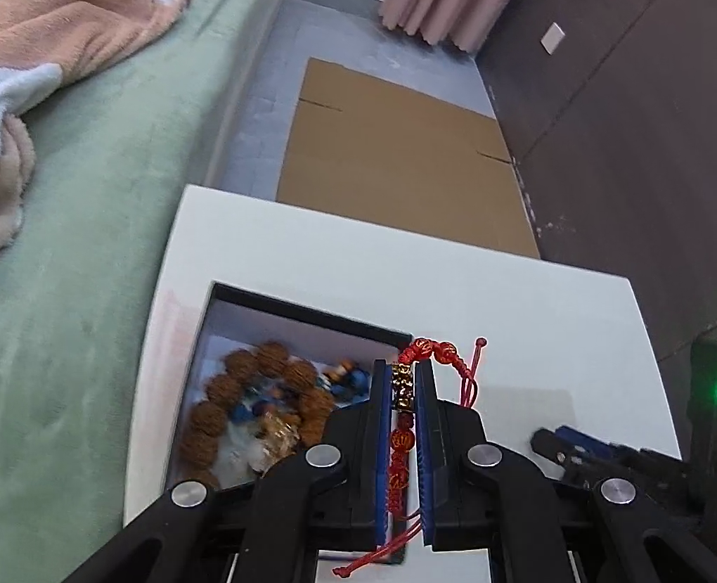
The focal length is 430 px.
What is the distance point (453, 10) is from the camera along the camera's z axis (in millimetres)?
1299

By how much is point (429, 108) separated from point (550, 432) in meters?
1.21

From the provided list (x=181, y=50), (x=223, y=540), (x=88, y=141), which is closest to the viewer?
(x=223, y=540)

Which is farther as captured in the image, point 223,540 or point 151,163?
point 151,163

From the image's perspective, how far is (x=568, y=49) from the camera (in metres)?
1.02

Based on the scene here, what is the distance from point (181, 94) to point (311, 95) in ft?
2.76

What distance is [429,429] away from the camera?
9.2cm

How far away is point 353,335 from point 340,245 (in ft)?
0.34

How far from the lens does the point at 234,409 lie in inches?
8.30

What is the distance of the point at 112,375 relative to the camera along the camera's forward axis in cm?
21.6

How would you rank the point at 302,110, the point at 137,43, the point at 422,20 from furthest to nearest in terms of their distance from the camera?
the point at 422,20 > the point at 302,110 > the point at 137,43

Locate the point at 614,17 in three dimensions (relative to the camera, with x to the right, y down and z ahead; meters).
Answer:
(0.673, -0.731, 0.835)

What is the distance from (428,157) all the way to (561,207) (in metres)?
0.38

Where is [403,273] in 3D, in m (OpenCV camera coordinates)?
(0.032, -0.013, 0.313)

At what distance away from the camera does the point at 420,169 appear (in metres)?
1.09

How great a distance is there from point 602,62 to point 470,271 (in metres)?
0.97

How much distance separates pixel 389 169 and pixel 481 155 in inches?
13.74

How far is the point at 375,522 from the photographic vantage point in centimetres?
7.0

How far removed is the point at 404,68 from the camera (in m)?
1.35

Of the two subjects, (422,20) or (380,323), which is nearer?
(380,323)

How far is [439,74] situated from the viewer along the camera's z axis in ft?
4.65

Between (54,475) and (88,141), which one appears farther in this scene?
(88,141)

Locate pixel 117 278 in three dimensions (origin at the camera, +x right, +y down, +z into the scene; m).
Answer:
(-0.152, -0.006, 0.242)
